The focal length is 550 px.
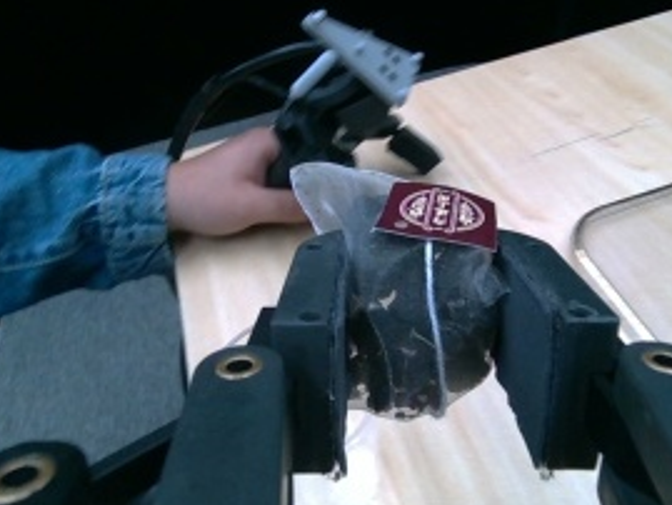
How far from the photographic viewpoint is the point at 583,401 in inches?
2.94

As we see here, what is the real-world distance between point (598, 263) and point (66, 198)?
351mm

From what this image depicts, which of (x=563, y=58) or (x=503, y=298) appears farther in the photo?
(x=563, y=58)

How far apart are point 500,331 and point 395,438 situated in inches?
8.28

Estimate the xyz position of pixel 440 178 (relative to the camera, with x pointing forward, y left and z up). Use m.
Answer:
(0.425, -0.084, 0.059)

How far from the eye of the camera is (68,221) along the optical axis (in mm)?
368

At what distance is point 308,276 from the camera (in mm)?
87

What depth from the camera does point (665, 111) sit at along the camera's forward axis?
1.434 ft

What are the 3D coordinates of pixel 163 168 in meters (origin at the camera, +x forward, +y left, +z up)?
(0.387, 0.120, 0.059)

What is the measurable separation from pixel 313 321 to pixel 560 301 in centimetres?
3.5

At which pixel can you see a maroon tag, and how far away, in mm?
(438, 211), 97 mm

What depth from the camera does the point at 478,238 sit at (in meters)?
0.09

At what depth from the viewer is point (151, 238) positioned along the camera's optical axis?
38.5 cm

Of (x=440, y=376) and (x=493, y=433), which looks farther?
(x=493, y=433)

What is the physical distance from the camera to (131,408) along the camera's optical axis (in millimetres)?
1106

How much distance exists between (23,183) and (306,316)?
13.98 inches

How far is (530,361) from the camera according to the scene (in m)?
0.08

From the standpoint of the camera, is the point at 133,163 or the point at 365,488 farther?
the point at 133,163
